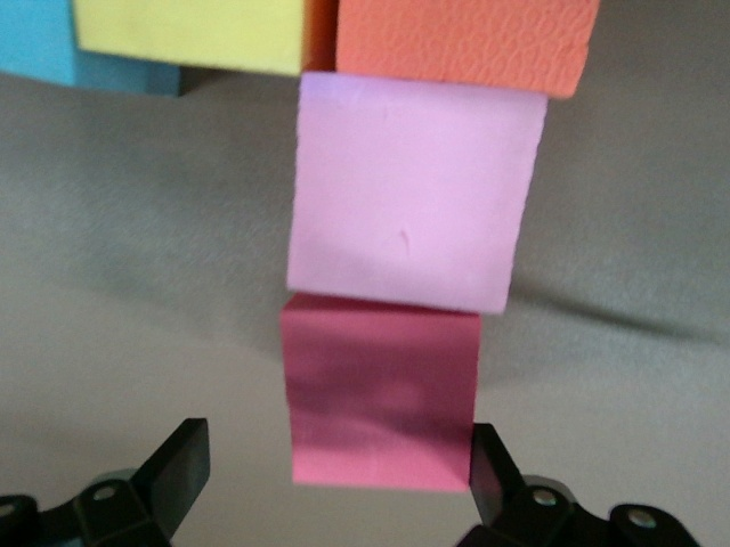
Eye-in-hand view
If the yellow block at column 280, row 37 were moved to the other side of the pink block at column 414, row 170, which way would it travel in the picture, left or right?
Right.
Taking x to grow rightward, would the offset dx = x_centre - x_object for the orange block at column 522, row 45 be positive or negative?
Negative.
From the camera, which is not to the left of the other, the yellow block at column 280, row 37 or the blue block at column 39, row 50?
The yellow block.
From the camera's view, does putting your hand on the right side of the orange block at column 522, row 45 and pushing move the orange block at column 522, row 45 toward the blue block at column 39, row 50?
Yes.
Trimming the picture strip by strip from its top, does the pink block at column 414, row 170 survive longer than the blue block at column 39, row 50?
Yes.
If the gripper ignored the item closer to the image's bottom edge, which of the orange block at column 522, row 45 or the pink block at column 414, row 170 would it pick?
The orange block.
